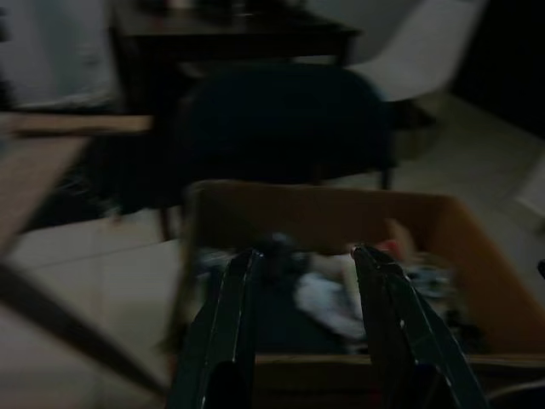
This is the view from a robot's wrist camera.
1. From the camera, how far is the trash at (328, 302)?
Approx. 52.0 centimetres.
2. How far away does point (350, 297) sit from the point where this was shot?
Approx. 53.1 centimetres.
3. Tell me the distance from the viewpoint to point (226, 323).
Approx. 7.5 centimetres.
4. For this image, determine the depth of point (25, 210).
Approx. 28.5 centimetres.
